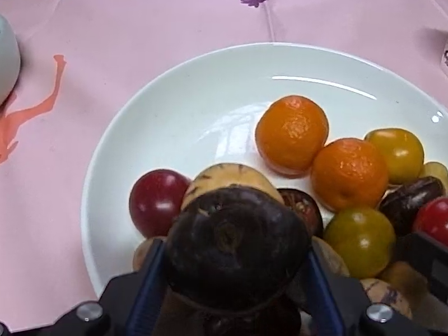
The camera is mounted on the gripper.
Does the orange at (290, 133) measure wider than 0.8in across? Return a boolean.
True

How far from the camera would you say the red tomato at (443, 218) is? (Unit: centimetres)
Around 12.8cm

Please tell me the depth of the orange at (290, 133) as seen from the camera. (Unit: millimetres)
Around 191mm

